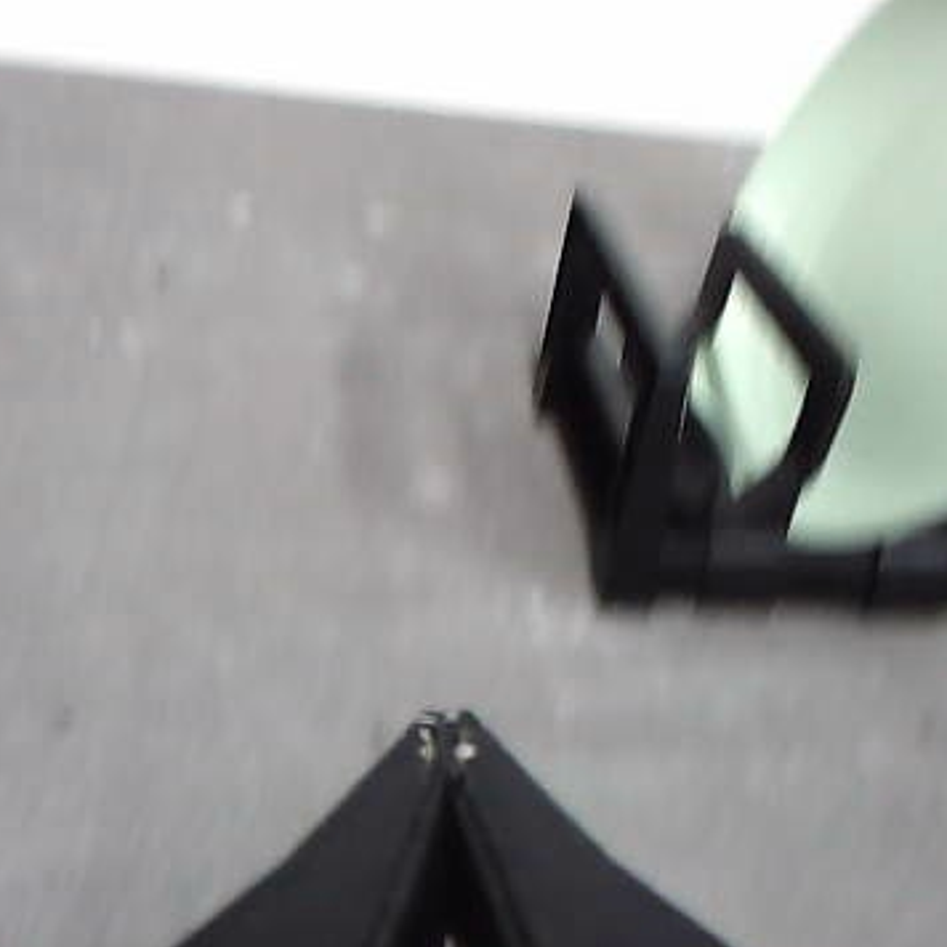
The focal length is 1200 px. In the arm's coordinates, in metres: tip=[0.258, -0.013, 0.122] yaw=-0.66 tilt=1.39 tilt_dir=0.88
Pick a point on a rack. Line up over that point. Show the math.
Rack: pixel (666, 440)
Going straight down, the gripper lands: below the image
Gap right in the image ≈ 0.067 m
Gap up in the image ≈ 0.185 m
Image right, in the arm's axes = (cos(yaw), sin(yaw)) = (cos(-0.66), sin(-0.66)) = (0.790, -0.613)
Image up, in the arm's axes = (-sin(yaw), cos(yaw)) = (0.613, 0.790)
Move = gap right × image right + gap up × image up = 0.067 × (0.790, -0.613) + 0.185 × (0.613, 0.790) = (0.166, 0.105) m
New position = tip + move = (0.258, -0.013) + (0.166, 0.105) = (0.424, 0.092) m
Distance to move = √(0.166² + 0.105²) = 0.196 m
Already lined up (within 0.02 m)? 0.196 ≥ 0.02, so no
